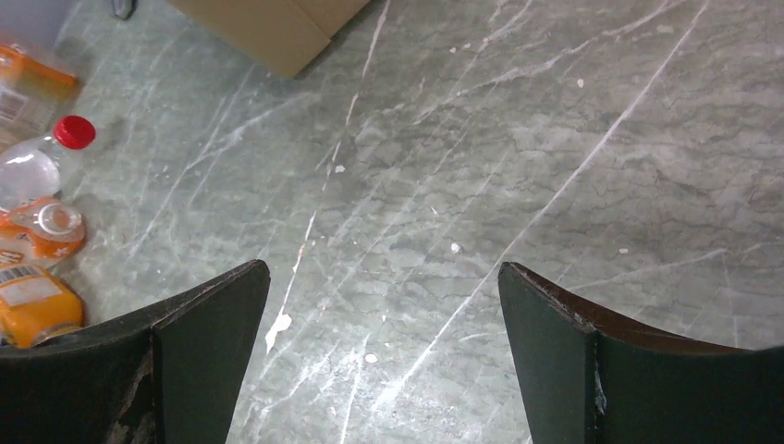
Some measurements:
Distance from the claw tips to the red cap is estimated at 429 millimetres.
